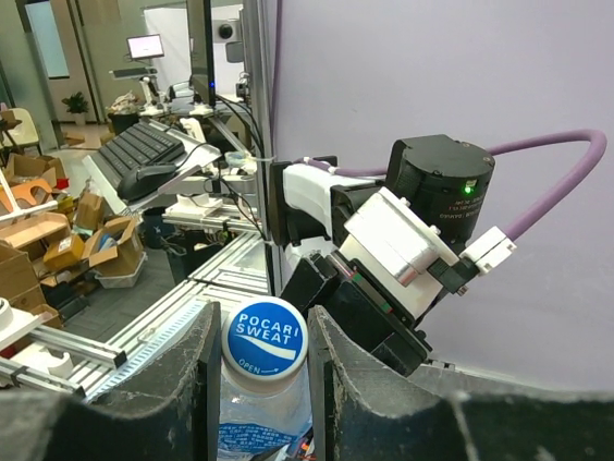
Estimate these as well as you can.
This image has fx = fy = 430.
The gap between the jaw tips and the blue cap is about 0.5 in.
